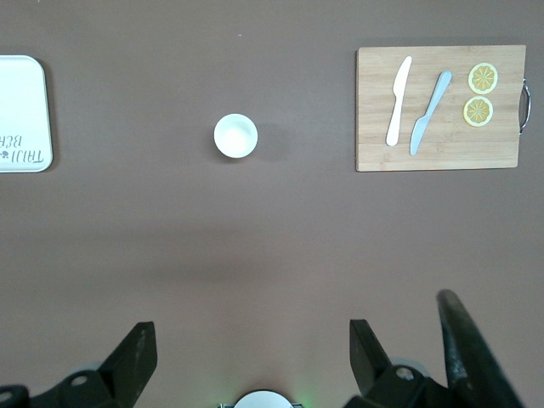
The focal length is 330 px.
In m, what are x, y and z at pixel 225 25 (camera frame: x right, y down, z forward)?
(-0.094, -0.347, 0.632)

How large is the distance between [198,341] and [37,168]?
48.5cm

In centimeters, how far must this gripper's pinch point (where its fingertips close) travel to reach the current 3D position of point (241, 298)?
55.9

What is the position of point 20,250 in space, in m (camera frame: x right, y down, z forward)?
(-0.526, 0.094, 0.677)

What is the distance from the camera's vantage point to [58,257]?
68.1 centimetres

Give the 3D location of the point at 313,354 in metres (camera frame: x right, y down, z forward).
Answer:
(0.086, 0.330, 0.722)

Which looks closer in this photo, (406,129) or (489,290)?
(406,129)

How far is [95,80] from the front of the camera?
638mm

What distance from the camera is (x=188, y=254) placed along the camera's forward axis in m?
0.69

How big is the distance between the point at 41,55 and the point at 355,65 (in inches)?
24.07

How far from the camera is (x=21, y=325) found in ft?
2.29

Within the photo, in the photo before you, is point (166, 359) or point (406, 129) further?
point (166, 359)

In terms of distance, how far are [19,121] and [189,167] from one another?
0.34m

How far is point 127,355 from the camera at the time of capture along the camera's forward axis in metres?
0.12

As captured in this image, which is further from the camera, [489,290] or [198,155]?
[489,290]

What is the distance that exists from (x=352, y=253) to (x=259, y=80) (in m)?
0.40

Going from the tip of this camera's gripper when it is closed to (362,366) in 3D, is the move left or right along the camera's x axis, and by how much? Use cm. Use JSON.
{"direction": "right", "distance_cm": 4.5}

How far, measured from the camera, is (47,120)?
64.1 cm

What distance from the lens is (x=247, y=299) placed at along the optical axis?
2.305 ft

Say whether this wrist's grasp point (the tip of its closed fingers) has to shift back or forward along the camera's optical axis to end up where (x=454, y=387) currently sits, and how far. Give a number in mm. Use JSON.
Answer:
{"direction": "back", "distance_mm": 63}

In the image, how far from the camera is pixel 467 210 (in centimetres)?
69.0

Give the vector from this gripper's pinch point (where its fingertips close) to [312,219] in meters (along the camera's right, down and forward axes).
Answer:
(0.090, -0.030, 0.521)

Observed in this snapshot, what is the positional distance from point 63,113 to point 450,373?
754 millimetres

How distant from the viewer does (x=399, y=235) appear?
0.69 m

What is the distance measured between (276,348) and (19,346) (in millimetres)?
555
